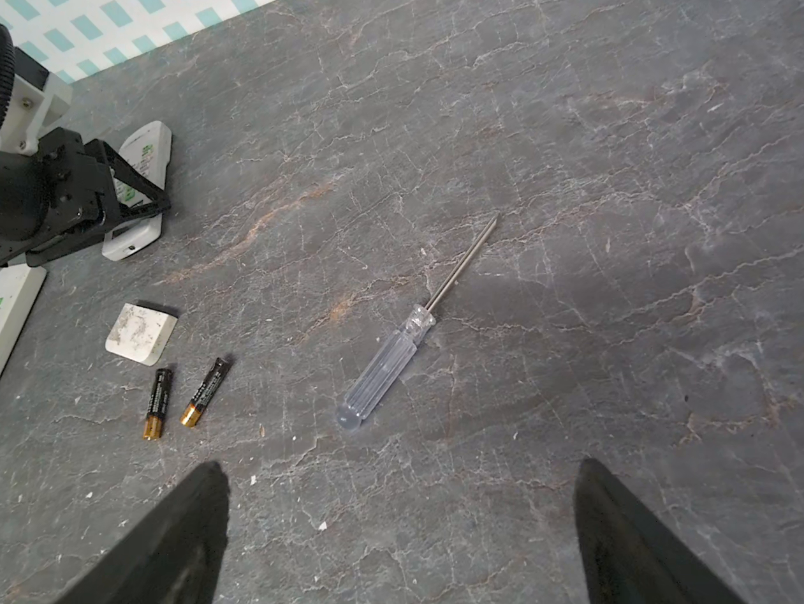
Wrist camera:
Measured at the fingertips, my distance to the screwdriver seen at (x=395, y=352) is six inches.
